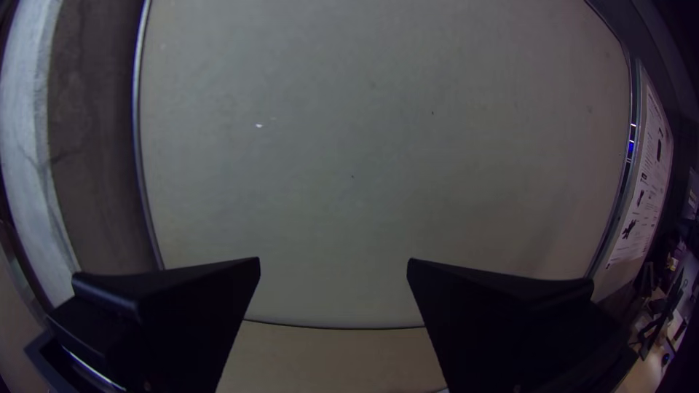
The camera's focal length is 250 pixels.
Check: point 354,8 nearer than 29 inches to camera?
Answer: yep
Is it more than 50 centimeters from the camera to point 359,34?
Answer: nope
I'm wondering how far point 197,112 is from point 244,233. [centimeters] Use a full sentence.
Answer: The segment joining point 244,233 and point 197,112 has a length of 26.0 centimeters.
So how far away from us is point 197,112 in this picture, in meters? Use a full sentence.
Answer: Point 197,112 appears at a camera distance of 0.405 meters.
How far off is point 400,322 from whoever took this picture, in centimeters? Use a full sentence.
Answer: From where the picture was taken, point 400,322 is about 58.0 centimeters away.
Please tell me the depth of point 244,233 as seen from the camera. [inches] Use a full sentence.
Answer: From the lens, point 244,233 is about 19.4 inches away.
